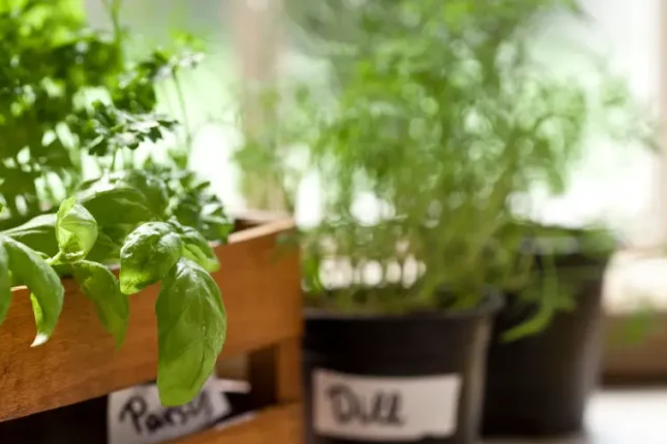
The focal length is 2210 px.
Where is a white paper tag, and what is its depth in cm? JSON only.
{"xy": [385, 406], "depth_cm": 121.4}
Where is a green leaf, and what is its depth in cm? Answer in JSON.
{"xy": [187, 333], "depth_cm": 96.4}
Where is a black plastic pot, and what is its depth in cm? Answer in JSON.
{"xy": [393, 399], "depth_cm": 121.3}
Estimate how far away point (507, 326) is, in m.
1.366
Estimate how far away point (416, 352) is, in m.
1.209
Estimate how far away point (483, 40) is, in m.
1.263
